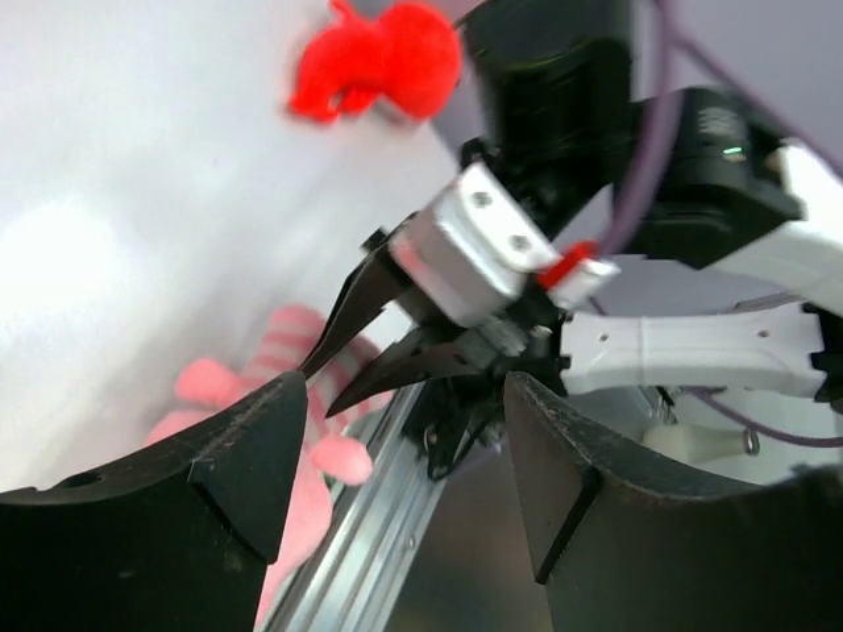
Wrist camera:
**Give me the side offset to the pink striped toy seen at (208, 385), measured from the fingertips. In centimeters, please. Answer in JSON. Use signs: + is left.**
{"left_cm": 12.0}

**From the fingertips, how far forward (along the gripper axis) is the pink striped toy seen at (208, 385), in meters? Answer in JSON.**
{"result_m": 0.079}

